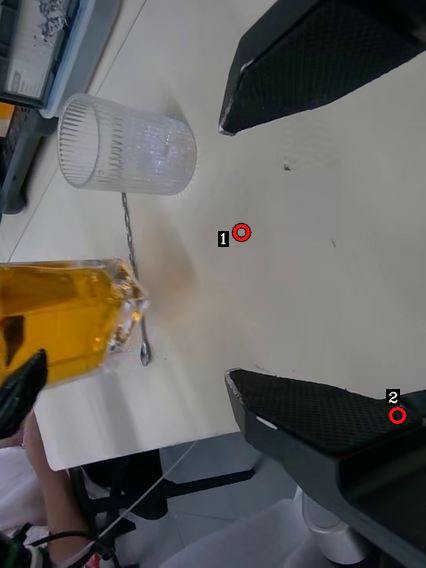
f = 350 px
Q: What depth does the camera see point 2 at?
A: about 2.7 inches
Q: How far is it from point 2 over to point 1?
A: about 8.4 inches
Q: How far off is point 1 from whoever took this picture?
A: about 10.6 inches
